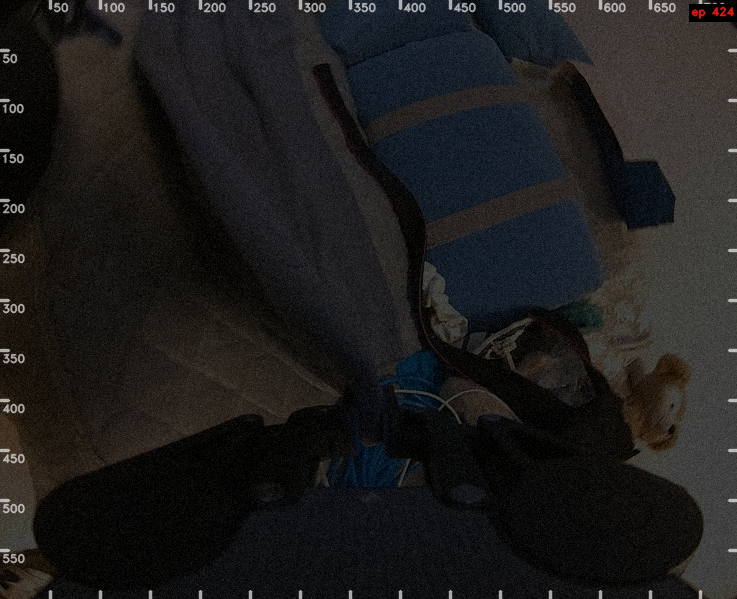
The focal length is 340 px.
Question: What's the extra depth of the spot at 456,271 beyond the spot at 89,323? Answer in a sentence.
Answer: The gap is 15.3 inches.

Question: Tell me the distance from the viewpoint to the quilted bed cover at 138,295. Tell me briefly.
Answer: Looks like 7.8 inches.

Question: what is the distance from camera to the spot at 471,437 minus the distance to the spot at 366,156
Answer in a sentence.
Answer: My estimate is -17.3 inches.

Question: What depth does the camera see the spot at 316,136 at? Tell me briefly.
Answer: About 17.1 inches from the camera.

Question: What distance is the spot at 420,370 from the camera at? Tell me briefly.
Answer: About 19.0 inches from the camera.

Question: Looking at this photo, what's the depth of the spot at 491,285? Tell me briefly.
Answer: Maybe 21.5 inches.

